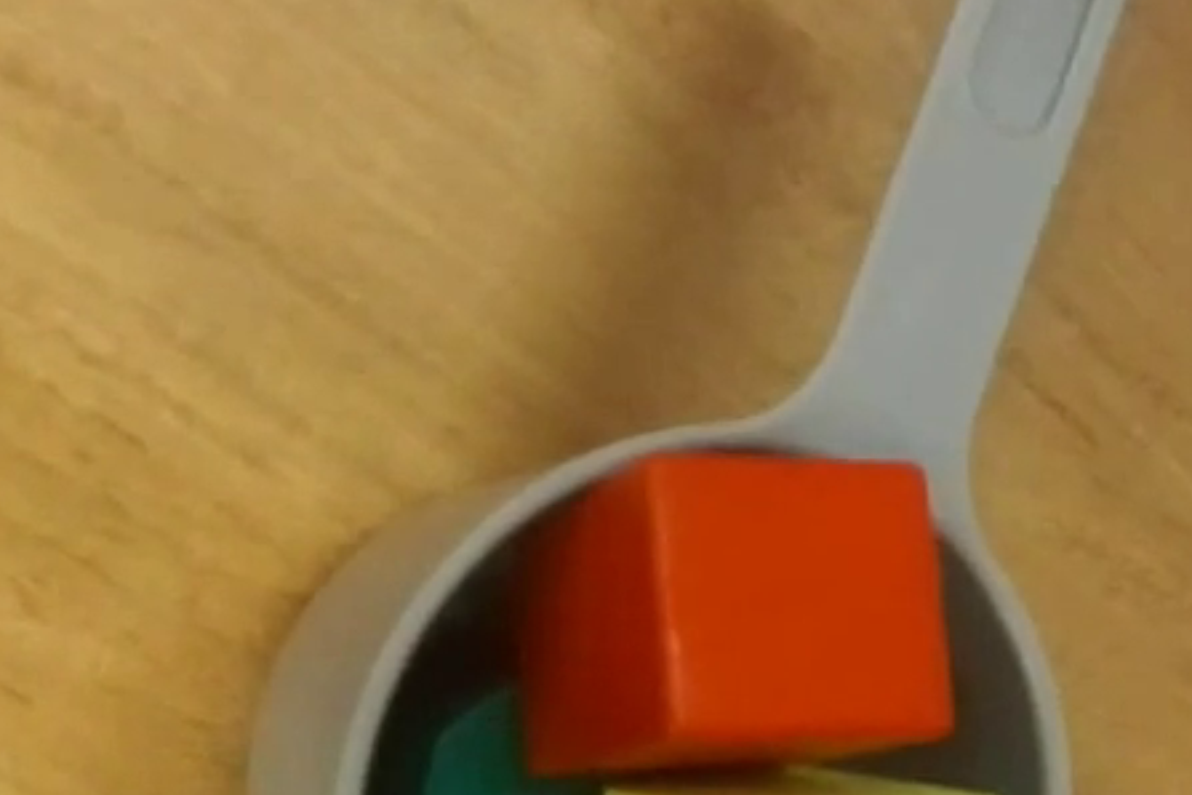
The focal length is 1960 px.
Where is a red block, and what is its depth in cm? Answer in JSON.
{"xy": [734, 574], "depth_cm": 18.9}
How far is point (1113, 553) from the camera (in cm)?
28.8
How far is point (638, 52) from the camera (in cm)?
25.8
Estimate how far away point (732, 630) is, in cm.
18.8
